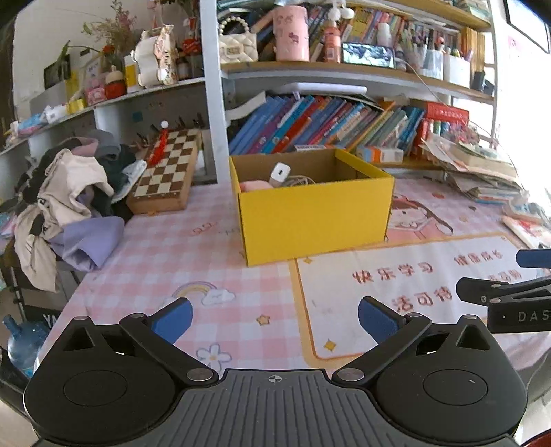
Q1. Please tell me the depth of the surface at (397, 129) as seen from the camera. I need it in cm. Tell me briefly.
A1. Looks like 70.6 centimetres.

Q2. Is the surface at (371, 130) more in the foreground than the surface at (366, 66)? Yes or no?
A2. No

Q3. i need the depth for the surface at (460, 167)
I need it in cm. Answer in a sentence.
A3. I'd say 52.2 centimetres.

